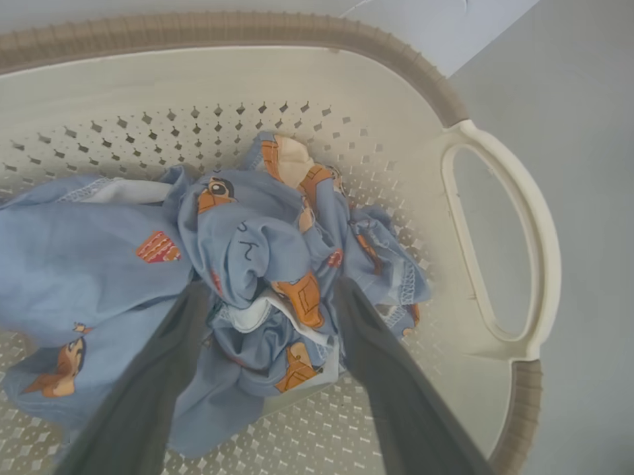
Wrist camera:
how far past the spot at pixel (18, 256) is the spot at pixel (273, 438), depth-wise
approximately 0.094m
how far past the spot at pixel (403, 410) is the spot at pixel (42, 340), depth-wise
approximately 0.089m
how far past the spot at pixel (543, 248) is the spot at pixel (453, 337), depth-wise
approximately 0.045m
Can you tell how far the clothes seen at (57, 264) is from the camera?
approximately 0.142m
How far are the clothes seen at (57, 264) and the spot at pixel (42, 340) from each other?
approximately 0.049m
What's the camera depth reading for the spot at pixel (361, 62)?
approximately 0.146m
